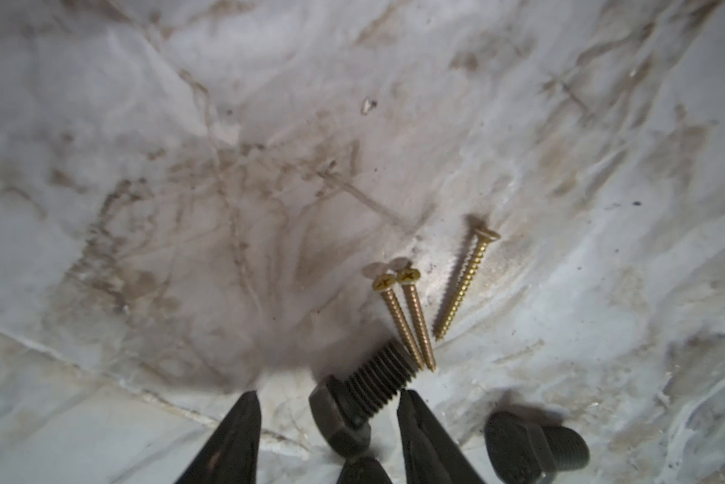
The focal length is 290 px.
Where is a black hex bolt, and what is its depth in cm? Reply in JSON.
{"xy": [343, 404], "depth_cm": 8.9}
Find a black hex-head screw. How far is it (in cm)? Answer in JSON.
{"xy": [533, 451], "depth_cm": 9.7}
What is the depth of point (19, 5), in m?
0.06
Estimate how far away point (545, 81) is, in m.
0.07
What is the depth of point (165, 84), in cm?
7.0
